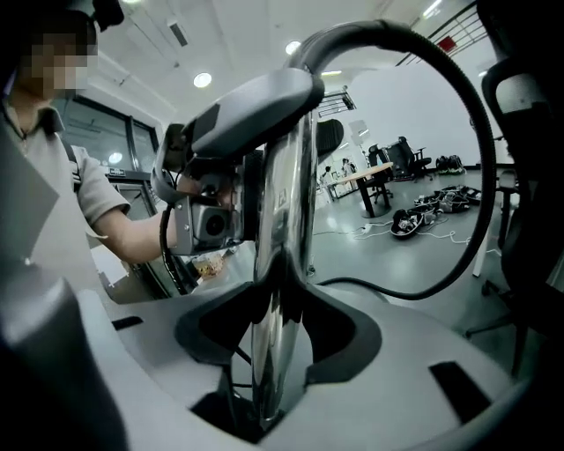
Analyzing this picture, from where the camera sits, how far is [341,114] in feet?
12.155

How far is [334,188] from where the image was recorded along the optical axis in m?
4.430

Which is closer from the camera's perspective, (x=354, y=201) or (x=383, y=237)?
(x=383, y=237)

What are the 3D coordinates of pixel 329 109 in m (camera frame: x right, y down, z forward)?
(1.881, -4.050, 3.902)

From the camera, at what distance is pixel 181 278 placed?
7.420 feet

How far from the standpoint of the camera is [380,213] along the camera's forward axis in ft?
6.403

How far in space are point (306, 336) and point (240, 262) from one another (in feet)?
7.719

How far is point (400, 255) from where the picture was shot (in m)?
1.006

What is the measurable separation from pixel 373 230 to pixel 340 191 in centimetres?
319.5

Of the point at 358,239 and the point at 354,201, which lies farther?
the point at 354,201

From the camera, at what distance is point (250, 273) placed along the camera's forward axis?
219.3cm

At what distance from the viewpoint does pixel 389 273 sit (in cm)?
91.8

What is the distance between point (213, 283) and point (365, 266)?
2.608 metres

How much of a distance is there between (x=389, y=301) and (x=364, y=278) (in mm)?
334

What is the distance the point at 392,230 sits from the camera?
1294mm

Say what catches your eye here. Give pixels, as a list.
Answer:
- hose (479, 120)

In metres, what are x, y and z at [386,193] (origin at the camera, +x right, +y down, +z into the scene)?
(1.901, -0.466, 1.942)

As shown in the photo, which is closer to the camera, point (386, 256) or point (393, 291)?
point (393, 291)
